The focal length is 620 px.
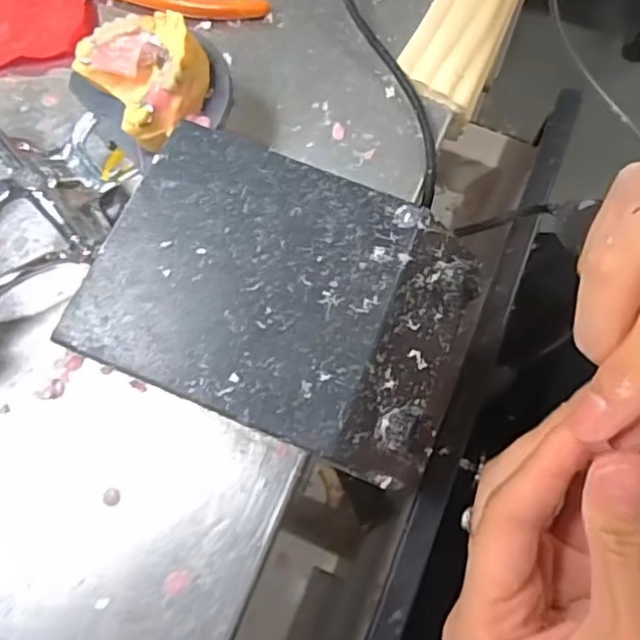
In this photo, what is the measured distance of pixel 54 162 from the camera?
0.278 metres

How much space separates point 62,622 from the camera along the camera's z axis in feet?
0.846

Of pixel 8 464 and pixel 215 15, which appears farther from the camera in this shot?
pixel 215 15

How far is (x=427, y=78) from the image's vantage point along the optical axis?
298mm

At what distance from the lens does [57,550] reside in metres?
0.263

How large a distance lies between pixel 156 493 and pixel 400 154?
0.599ft

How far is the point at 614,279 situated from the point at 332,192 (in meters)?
0.090

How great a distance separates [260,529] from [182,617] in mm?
39

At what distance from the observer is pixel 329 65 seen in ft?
1.014

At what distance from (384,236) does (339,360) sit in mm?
42

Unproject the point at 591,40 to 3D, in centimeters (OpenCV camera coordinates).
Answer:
(57.1, -58.6, 118.9)

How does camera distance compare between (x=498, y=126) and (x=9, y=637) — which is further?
(x=498, y=126)

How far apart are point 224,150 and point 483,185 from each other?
30.3 cm

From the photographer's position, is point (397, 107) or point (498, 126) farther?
point (498, 126)

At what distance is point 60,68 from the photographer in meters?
0.313

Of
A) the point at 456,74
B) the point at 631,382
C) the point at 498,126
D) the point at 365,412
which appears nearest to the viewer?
the point at 631,382

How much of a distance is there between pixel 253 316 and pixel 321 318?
20mm

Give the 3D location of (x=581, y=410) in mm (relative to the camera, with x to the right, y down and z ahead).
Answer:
(77, 25, 183)

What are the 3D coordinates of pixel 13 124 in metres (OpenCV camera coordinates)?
(-0.150, -0.099, 0.307)

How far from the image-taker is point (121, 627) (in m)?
0.256

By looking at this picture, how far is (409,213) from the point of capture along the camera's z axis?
0.651 ft

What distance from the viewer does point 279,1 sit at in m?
0.321

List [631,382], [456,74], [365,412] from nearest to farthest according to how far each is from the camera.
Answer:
[631,382] < [365,412] < [456,74]
